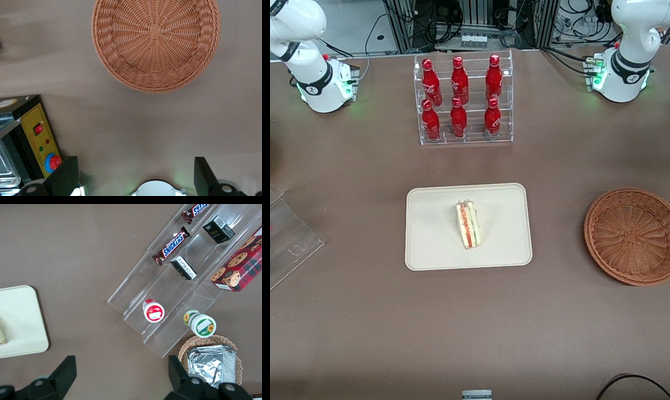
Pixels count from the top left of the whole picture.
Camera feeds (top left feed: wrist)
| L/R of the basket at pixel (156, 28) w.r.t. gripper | Right. |
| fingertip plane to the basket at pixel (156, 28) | 35.5 cm. |
